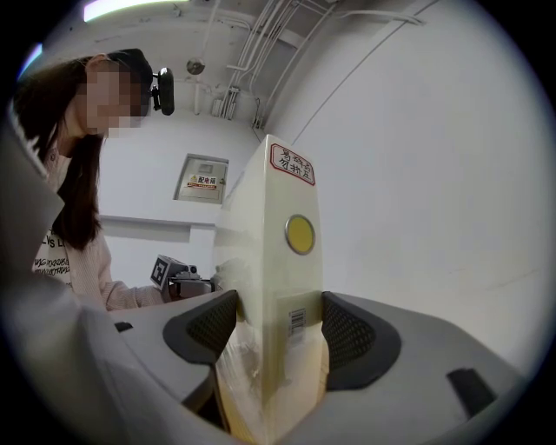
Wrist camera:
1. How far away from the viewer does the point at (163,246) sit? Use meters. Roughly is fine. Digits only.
0.89
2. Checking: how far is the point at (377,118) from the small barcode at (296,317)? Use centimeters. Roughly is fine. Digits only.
71
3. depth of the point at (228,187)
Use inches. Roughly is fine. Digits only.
45
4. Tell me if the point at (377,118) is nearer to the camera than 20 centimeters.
no
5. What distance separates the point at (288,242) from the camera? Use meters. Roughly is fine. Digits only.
0.09
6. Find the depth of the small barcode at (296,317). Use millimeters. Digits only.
84
